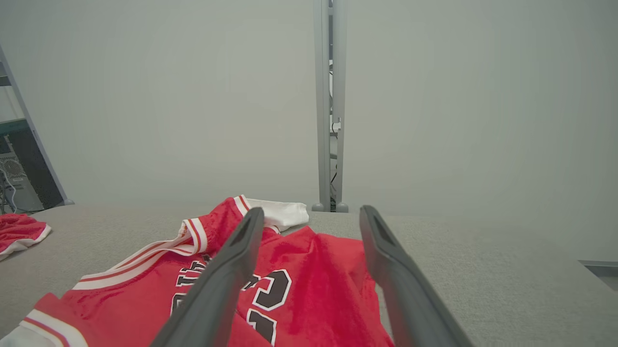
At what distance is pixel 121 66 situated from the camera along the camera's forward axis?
65.5 cm

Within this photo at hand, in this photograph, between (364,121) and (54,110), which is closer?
(364,121)

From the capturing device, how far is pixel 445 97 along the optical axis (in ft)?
1.884

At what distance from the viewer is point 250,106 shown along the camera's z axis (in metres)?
0.653

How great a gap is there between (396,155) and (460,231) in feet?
1.055

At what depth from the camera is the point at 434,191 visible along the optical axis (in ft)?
2.200

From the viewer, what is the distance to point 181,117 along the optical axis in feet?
2.266

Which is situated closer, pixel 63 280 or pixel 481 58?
pixel 63 280

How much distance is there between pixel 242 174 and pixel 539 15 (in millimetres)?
813

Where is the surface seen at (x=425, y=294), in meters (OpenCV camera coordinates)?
(0.032, 0.028, 0.064)

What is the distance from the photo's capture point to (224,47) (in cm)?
60.5

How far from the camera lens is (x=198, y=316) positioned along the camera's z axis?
0.058 metres

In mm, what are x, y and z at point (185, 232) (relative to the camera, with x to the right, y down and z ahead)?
(-147, 49, 286)

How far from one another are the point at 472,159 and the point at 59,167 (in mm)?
1331

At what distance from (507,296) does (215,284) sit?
313 mm

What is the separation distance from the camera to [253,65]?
2.009 feet

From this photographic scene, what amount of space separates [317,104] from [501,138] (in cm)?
47.4

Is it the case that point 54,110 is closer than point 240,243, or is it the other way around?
point 240,243

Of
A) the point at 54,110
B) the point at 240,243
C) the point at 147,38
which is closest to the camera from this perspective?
the point at 240,243

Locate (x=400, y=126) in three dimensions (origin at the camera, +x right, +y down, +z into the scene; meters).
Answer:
(0.242, -0.170, 0.620)

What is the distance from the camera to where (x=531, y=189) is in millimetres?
618

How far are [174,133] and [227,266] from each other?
0.769 metres

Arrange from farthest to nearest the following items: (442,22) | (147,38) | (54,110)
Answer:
1. (54,110)
2. (147,38)
3. (442,22)
